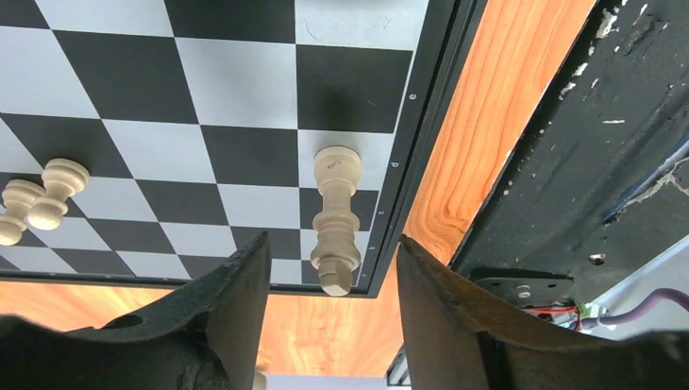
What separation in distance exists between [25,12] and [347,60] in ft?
0.30

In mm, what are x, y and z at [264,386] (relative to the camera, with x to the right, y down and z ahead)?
(-113, 270, 572)

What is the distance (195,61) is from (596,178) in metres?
0.19

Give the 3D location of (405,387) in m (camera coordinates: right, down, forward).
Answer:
(0.092, 0.292, 0.619)

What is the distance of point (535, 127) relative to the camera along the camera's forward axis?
179mm

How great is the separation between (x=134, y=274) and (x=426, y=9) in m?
0.24

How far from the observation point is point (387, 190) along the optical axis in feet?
0.59

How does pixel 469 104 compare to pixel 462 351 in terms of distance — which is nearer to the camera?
pixel 462 351

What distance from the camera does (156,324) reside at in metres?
0.07

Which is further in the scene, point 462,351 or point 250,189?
point 250,189

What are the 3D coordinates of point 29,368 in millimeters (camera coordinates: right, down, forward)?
(-26, 15, 33)

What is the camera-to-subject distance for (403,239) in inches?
5.62

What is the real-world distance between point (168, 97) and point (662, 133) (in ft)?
0.66

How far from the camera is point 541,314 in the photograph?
32.8 cm

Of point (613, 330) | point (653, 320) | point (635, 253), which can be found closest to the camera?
point (635, 253)

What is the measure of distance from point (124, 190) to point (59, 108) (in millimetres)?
49

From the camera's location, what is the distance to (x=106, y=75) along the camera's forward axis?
12.9 centimetres

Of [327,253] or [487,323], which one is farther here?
[327,253]

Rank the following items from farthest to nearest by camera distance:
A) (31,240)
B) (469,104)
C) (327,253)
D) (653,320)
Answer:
(653,320)
(31,240)
(469,104)
(327,253)

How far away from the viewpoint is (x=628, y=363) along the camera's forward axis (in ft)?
0.12

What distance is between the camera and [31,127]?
0.487ft

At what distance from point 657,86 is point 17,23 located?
8.60 inches

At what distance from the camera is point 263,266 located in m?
0.12
